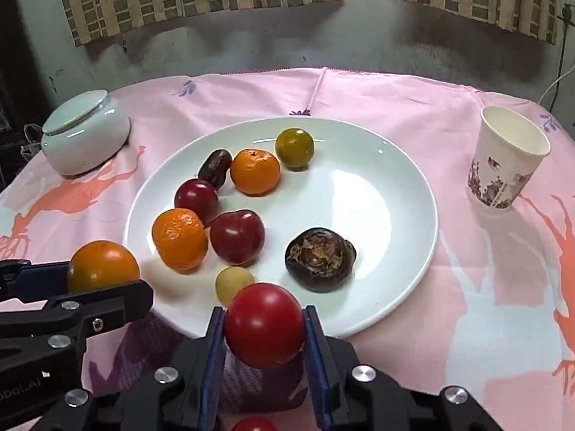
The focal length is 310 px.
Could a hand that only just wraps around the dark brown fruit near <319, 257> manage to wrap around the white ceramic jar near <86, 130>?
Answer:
no
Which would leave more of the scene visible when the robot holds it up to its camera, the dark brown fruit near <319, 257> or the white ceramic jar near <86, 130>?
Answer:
the dark brown fruit
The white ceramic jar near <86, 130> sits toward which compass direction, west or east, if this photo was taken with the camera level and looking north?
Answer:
west
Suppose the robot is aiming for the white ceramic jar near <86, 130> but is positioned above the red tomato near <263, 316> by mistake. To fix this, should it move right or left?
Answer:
left
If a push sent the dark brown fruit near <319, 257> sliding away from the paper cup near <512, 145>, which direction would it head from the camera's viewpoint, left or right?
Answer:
left
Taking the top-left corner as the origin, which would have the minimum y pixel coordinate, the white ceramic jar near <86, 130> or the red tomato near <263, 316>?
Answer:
the white ceramic jar
